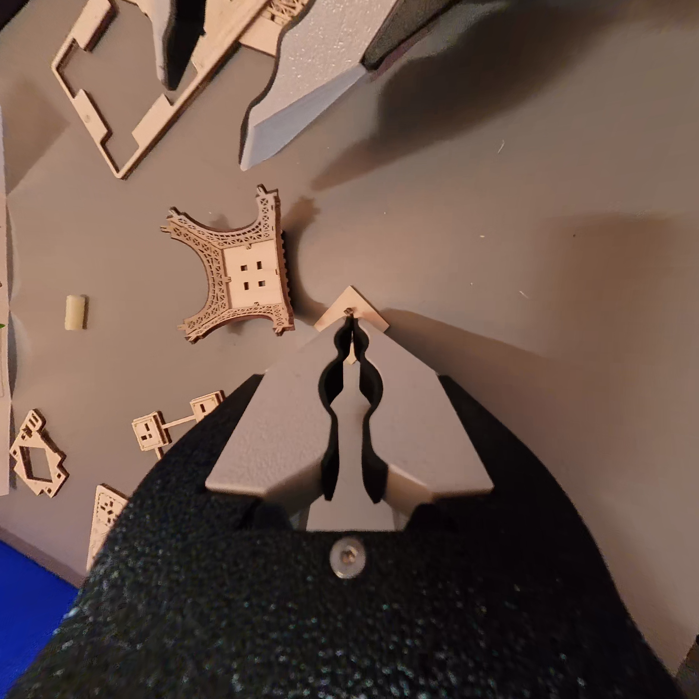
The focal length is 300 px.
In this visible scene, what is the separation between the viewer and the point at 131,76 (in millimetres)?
192

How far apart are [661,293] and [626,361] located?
0.032m

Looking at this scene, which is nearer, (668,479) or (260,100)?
(260,100)

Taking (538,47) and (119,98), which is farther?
(119,98)

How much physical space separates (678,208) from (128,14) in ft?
1.039

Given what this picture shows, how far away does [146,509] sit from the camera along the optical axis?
0.060 m

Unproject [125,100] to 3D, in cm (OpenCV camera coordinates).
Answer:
(-14.4, -16.0, 19.5)

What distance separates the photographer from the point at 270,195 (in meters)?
0.148

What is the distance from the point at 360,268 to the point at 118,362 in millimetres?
197

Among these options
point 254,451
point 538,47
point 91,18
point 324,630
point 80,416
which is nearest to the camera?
point 324,630

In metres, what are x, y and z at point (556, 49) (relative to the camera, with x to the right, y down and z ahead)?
(0.089, -0.130, 0.131)

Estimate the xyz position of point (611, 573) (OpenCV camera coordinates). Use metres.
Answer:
(0.131, 0.112, 0.149)

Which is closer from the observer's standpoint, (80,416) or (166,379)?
(166,379)

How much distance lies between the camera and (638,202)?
12.9cm

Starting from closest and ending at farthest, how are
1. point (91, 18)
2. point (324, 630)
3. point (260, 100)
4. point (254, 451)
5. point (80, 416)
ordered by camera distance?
point (324, 630), point (254, 451), point (260, 100), point (91, 18), point (80, 416)

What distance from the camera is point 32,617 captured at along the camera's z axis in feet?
0.797

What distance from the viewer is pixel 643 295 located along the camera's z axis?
0.436 feet

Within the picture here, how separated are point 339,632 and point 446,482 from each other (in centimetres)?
3.4

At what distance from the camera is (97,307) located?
0.225 meters

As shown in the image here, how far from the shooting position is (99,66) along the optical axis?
198 millimetres

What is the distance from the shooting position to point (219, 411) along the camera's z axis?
0.083 meters

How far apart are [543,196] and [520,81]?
0.170 ft

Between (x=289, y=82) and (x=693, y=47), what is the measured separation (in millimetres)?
159
